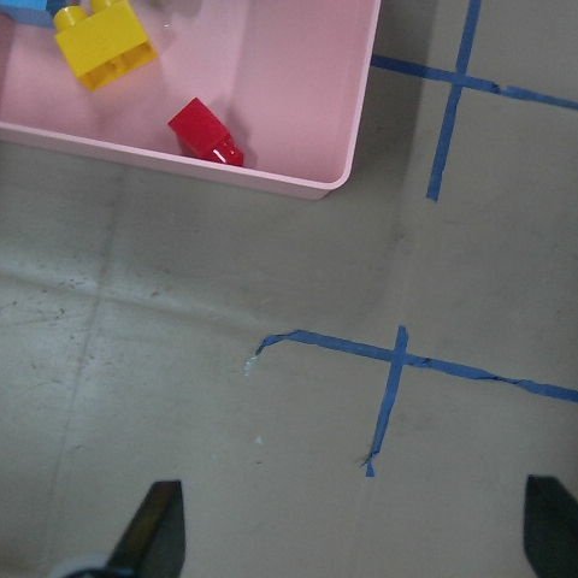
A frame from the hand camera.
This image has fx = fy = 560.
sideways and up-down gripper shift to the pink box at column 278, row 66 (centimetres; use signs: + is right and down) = (-4, -21)
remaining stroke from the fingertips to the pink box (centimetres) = 33
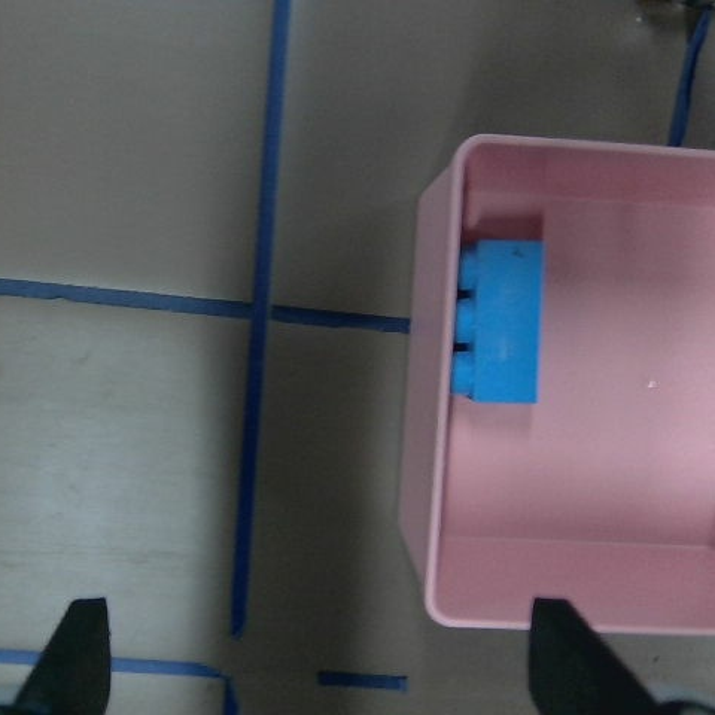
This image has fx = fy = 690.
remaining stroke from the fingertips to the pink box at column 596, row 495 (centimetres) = 29
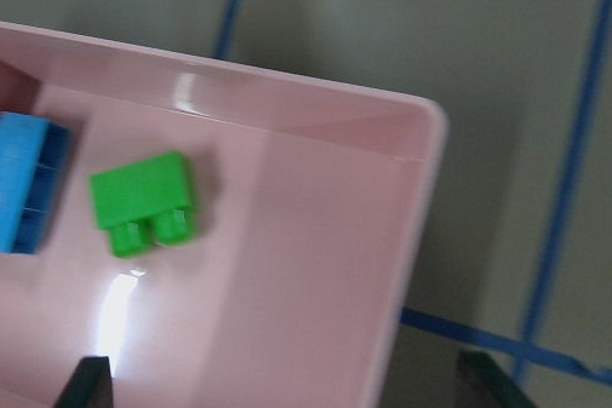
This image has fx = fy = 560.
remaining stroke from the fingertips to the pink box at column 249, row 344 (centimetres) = 20
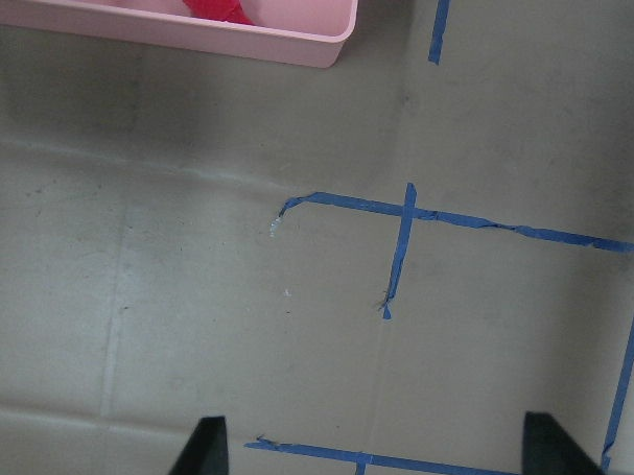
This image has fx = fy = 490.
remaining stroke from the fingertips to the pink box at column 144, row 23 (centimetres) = 21
